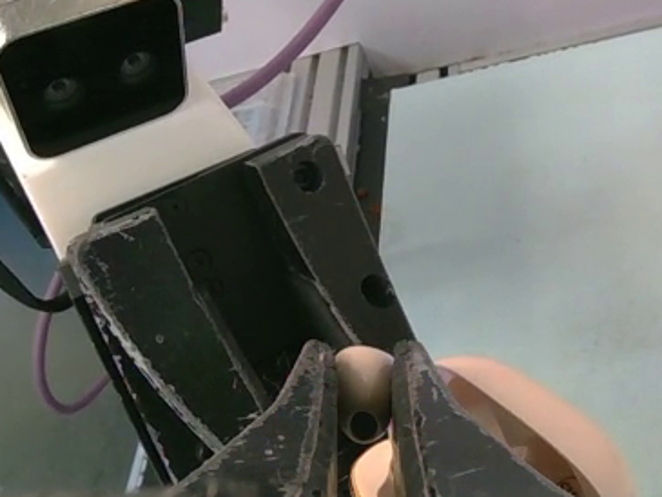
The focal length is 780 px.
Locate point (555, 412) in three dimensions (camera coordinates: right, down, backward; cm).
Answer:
(3.9, 2.9, -13.4)

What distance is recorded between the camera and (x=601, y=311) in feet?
1.542

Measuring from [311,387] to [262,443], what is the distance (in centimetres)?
2.3

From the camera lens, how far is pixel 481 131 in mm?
614

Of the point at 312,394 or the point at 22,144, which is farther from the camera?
the point at 22,144

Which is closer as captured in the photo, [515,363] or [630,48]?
[515,363]

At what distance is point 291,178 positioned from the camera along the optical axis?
190mm

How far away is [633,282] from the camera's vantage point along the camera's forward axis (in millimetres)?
474

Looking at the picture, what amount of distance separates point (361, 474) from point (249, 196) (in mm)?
78

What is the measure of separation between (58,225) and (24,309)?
53.2cm

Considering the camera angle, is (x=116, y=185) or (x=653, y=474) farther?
(x=653, y=474)

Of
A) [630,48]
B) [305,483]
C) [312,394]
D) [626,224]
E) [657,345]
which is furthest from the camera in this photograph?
[630,48]

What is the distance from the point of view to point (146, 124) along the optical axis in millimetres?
202

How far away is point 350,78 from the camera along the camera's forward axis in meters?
0.721

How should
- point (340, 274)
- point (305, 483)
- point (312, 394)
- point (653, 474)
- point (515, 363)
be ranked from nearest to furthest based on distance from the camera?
point (305, 483)
point (312, 394)
point (340, 274)
point (653, 474)
point (515, 363)

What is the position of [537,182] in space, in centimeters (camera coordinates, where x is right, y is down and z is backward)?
(15.0, -4.8, -55.8)

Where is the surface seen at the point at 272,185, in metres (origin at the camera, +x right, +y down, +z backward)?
(-0.014, -0.015, -0.188)

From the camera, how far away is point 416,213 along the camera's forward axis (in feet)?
1.916

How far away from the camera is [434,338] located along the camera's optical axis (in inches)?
19.86

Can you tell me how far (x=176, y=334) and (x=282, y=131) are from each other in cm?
54.3

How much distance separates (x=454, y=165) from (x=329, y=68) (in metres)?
0.202

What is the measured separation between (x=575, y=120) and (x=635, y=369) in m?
0.221

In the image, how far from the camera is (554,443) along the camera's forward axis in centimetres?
12.9
